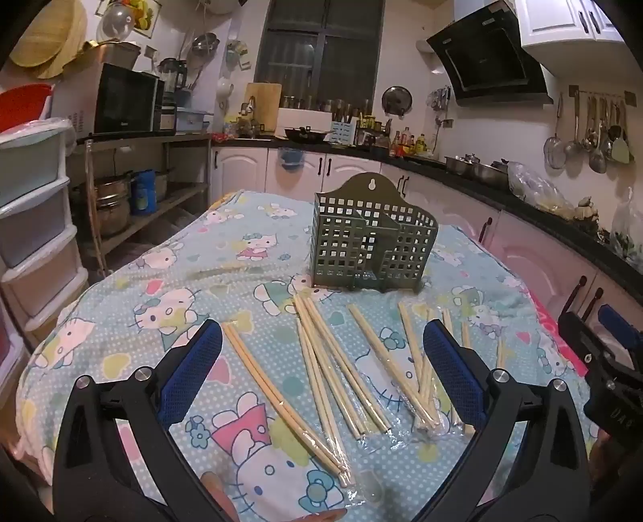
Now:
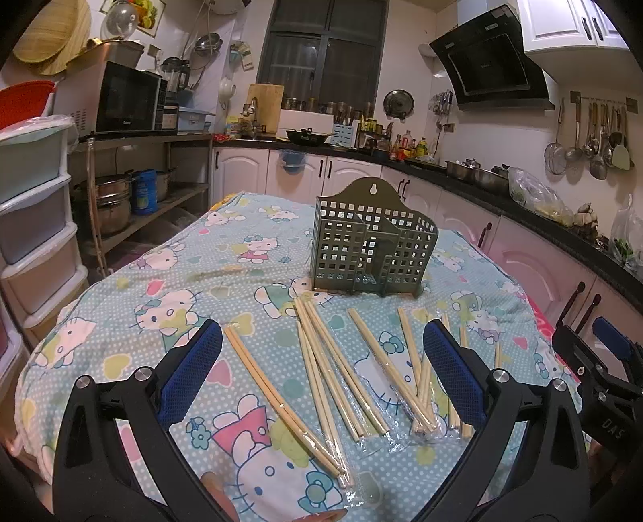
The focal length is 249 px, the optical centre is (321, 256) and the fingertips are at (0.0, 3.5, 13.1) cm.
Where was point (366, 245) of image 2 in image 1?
[365, 241]
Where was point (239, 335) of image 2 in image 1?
[238, 333]
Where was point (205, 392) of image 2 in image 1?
[203, 391]
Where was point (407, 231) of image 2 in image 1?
[407, 226]
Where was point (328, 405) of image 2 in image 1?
[328, 402]
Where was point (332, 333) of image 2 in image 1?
[332, 330]
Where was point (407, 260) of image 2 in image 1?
[407, 255]
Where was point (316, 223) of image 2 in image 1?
[315, 219]
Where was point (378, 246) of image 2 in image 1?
[378, 242]
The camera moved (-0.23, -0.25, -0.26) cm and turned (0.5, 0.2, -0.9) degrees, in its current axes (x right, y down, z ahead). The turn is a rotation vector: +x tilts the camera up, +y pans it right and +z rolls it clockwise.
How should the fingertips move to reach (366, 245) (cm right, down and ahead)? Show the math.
In image 1: (365, 241)
Lens distortion: small
With the camera's turn undone = (365, 241) rotated by (-0.5, -0.2, 0.9) degrees = (364, 244)
Shift in x = 364 - 366 = -2 px, too small to triangulate
Estimated depth ≈ 34.1 cm
Right of the camera = (x - centre x) × depth / focal length = (366 - 321) × 34.1 / 249 = 6.2 cm
Down from the camera = (y - centre y) × depth / focal length = (245 - 256) × 34.1 / 249 = -1.5 cm
From the fingertips = (right, down, depth) - fingertips = (6.2, -1.5, 34.1) - (0.0, 3.5, 13.1) = (6.2, -5.0, 21.0) cm
Would the fingertips close on that exact spot? no
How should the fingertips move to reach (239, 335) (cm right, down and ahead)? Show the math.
In image 1: (238, 333)
Lens distortion: small
With the camera's turn undone = (238, 333) rotated by (-0.5, -0.2, 0.9) degrees = (236, 334)
Shift in x = 236 - 239 = -3 px, too small to triangulate
Estimated depth ≈ 25.1 cm
Right of the camera ≈ -8.9 cm
Down from the camera ≈ 8.6 cm
From the fingertips = (right, down, depth) - fingertips = (-8.9, 8.6, 25.1) - (0.0, 3.5, 13.1) = (-8.9, 5.1, 12.0) cm
Would the fingertips close on that exact spot? no
